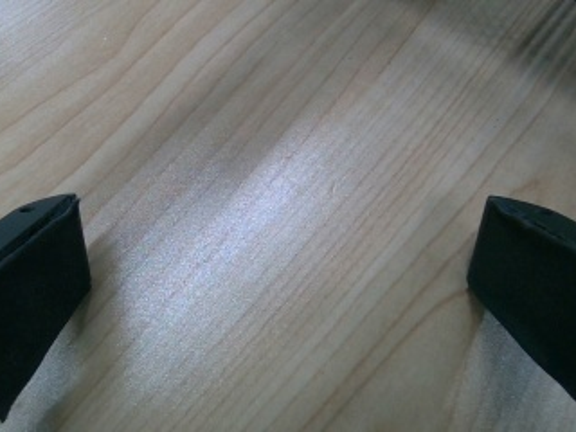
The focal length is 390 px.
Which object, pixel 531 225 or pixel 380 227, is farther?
pixel 380 227

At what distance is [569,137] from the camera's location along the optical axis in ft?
0.46

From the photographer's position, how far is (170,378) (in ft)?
0.33

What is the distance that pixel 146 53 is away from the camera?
0.14 m

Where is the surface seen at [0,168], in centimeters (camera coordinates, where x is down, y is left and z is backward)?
(-1.6, 9.3, -11.9)

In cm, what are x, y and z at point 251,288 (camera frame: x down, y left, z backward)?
(2.1, 1.1, -11.2)

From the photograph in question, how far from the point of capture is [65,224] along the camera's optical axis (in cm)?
7.6

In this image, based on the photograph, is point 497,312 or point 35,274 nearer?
point 35,274

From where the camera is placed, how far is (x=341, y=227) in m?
0.12

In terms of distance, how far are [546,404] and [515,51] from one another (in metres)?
0.12

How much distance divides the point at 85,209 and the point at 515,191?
0.14 m

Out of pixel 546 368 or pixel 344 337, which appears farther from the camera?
pixel 344 337

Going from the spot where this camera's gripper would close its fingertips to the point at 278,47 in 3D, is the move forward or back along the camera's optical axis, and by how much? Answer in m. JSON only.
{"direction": "forward", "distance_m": 0.033}

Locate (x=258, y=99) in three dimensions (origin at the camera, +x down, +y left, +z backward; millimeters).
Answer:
(-40, 11, -136)

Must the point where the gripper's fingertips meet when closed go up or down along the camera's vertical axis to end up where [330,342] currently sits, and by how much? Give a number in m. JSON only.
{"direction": "down", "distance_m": 0.033}

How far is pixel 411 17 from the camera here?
0.15 metres

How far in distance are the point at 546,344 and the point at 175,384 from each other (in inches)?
3.32

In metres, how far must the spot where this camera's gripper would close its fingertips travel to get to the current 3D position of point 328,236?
0.01

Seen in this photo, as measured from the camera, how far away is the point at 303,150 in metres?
0.13

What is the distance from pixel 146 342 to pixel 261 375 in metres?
0.03

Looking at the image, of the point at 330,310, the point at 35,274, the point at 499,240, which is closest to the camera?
the point at 35,274

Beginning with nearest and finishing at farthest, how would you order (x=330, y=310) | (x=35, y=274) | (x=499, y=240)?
(x=35, y=274) < (x=499, y=240) < (x=330, y=310)

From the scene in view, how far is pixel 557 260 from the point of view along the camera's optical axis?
7.5cm

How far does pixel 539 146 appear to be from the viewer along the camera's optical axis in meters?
0.14

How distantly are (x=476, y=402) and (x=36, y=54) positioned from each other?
0.18 meters

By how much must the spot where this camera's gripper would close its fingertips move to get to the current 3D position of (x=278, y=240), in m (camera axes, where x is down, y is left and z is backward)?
(0.005, 0.003, -0.006)

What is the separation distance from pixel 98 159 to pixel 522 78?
0.15m
